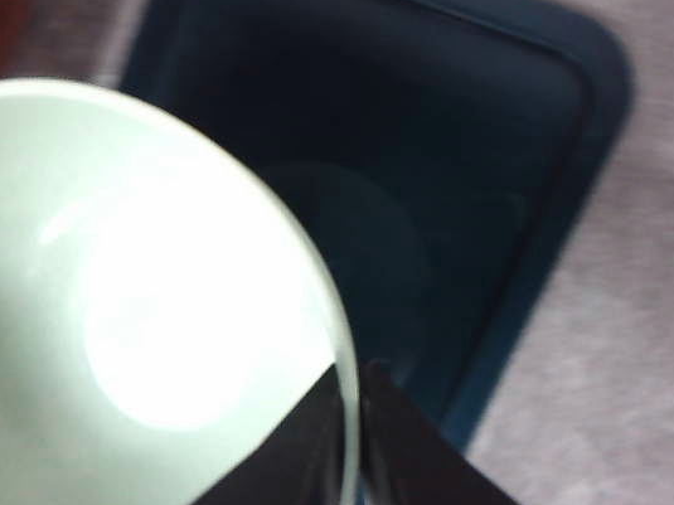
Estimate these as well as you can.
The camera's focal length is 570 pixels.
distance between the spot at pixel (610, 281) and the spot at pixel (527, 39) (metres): 0.076
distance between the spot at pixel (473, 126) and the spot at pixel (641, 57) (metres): 0.052
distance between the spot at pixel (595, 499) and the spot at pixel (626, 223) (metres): 0.085
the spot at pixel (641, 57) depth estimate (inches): 6.5
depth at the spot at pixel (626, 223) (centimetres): 16.8
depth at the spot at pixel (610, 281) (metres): 0.170
